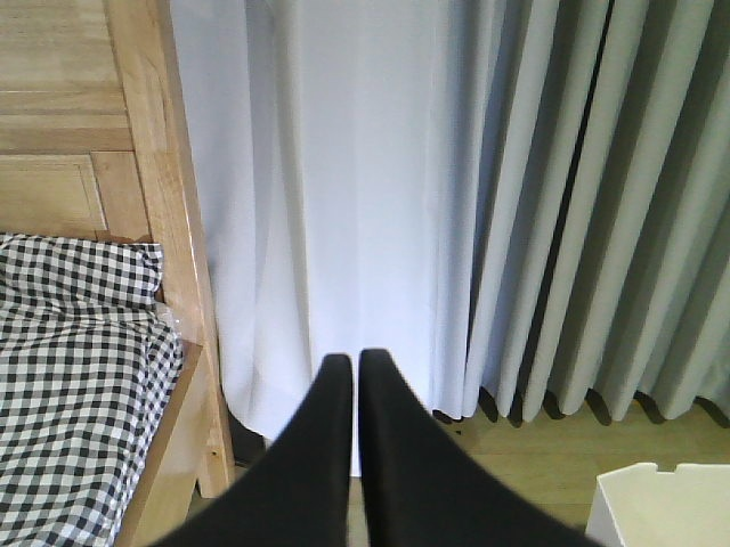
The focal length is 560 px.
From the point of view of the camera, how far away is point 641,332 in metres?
1.22

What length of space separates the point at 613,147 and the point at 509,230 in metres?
0.25

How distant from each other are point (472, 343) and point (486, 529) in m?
1.20

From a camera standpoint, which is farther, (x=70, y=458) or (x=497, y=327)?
(x=497, y=327)

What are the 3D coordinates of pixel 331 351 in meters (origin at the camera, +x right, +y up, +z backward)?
(-0.041, -0.185, -1.022)

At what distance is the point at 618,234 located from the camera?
110.6 cm

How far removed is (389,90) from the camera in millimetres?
881

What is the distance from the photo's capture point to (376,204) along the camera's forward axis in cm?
95.6

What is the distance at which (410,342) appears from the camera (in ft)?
3.46

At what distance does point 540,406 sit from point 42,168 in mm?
1108

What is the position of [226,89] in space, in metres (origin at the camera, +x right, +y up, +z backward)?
(-0.204, 0.257, -0.906)

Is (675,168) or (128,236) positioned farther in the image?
(675,168)

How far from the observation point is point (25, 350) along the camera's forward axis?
0.71 metres

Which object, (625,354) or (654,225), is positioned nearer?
(654,225)

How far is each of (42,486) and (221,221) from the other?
49.6 centimetres

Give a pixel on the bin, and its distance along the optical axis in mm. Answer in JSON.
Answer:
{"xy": [660, 501], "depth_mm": 705}

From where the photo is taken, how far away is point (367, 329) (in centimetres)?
104.4

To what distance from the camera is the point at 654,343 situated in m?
1.23
